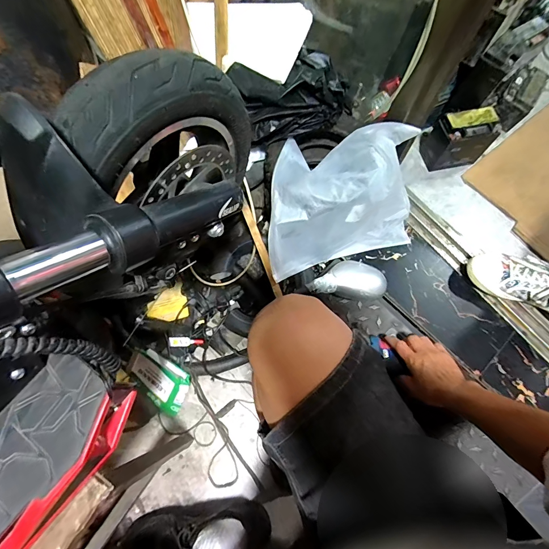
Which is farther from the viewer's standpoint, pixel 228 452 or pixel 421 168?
pixel 421 168

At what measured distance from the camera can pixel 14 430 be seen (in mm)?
326

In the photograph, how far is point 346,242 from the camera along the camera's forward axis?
778 millimetres

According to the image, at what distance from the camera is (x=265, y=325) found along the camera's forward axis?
0.336 meters

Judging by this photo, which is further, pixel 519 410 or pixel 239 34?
pixel 239 34

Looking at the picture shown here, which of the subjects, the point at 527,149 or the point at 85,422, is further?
the point at 527,149

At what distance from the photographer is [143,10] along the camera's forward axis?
0.635 meters

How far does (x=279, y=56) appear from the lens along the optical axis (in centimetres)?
70.1

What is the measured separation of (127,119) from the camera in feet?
0.770

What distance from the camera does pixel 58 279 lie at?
0.195 metres

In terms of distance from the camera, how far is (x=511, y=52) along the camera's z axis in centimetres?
74.6

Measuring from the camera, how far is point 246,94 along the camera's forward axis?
2.235 ft

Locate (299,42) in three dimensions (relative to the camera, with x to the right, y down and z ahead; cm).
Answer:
(5.1, -48.3, 68.7)

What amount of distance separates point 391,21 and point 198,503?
3.376 ft

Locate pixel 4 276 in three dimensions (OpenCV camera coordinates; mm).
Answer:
(-138, 1, 165)

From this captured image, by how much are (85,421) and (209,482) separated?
0.488 m

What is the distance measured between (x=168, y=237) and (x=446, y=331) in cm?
71.8

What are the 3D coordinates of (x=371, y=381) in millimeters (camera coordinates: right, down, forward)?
(102, 113, 345)

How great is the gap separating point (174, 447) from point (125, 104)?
0.702m

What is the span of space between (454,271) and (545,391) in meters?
0.314

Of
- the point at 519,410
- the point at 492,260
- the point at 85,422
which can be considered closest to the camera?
the point at 85,422

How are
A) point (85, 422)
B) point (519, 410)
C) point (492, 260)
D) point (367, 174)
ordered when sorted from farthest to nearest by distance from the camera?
point (492, 260) > point (367, 174) > point (519, 410) > point (85, 422)

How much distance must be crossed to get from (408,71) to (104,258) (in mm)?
656
